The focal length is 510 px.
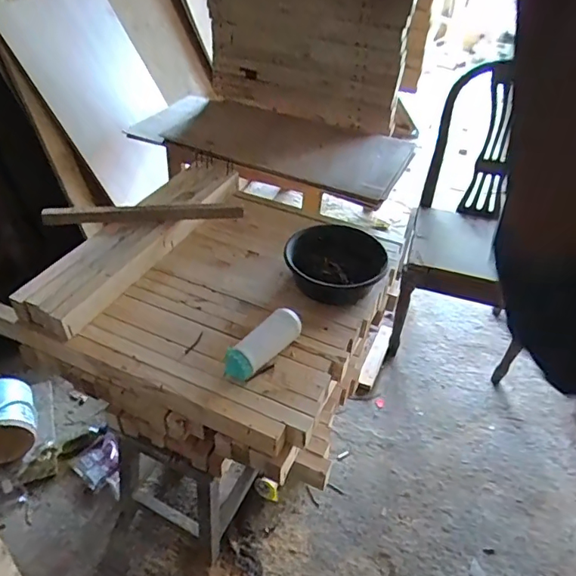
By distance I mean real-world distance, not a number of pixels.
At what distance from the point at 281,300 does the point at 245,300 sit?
0.092 meters

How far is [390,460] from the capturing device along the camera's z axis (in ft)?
5.571

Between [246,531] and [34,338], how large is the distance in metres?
0.830

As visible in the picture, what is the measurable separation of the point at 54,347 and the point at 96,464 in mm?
691

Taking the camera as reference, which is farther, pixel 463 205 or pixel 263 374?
pixel 463 205

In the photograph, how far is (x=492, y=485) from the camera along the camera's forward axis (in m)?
1.651

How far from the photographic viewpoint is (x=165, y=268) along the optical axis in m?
1.305

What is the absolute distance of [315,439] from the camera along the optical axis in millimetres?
1050

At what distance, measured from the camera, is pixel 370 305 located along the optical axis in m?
1.210

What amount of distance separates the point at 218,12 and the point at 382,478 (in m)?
1.955

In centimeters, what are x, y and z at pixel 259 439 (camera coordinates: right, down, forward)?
(-5.3, 28.2, 94.1)

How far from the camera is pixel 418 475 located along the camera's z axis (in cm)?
164.5

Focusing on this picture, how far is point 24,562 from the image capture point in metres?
1.423

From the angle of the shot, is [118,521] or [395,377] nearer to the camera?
[118,521]

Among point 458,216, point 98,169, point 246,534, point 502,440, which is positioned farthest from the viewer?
point 98,169

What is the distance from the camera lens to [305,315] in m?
1.131

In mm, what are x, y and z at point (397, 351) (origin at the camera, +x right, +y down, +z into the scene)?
(443, 259, 2050)

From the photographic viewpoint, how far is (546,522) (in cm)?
156.5

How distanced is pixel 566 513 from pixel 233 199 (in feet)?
4.705

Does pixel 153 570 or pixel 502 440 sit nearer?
pixel 153 570

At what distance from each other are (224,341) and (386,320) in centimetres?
118.2

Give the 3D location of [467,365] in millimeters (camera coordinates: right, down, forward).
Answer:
(724, 313, 2040)

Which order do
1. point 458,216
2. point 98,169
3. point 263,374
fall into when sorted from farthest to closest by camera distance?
point 98,169 > point 458,216 > point 263,374
